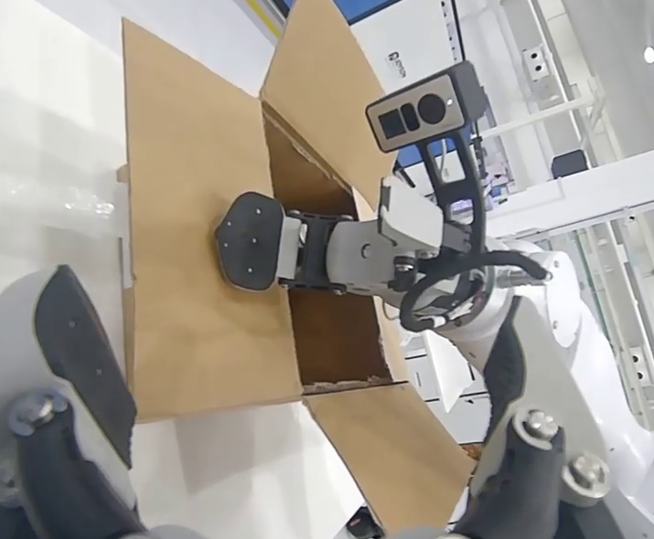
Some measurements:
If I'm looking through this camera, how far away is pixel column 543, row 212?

5.22 metres

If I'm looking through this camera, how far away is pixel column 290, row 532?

0.51 metres

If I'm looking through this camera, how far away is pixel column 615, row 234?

5.95 metres

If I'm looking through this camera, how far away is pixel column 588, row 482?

0.08 metres

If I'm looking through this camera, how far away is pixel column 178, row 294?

0.23 metres

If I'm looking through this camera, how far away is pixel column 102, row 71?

0.41 metres

